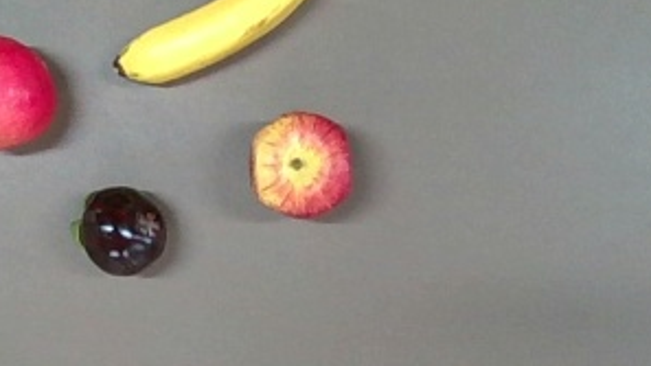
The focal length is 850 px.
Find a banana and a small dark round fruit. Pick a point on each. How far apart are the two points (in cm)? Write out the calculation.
Banana: at (218, 29), depth ≈ 55.8 cm
Small dark round fruit: at (121, 231), depth ≈ 57.0 cm
Offset in the image plane ≈ 14.7 cm
Depth offset = 57.0 − 55.8 = 1.2 cm
Distance = √(offset in the image plane² + depth offset²) = √(14.7² + 1.2²) = 14.7 cm
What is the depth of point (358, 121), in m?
0.597
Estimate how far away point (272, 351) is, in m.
0.625
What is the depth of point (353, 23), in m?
0.588
